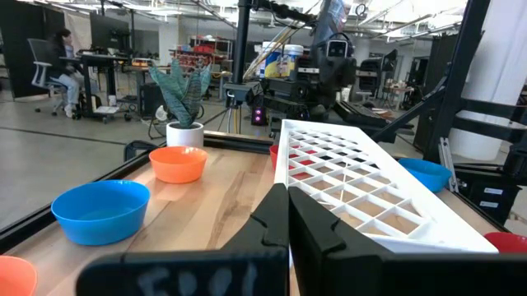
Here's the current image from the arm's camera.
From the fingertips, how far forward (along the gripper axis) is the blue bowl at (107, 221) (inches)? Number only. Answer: 7.9
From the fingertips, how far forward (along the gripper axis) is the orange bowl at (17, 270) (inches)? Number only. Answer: 4.3
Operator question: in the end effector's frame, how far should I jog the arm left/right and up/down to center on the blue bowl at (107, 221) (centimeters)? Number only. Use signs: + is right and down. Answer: -22.1, 15.3
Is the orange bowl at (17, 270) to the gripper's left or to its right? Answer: left
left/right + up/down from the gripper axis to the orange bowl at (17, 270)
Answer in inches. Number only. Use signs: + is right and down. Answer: -10.1, 5.7
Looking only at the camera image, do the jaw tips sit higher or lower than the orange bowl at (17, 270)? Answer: higher
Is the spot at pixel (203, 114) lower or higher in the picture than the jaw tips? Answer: higher
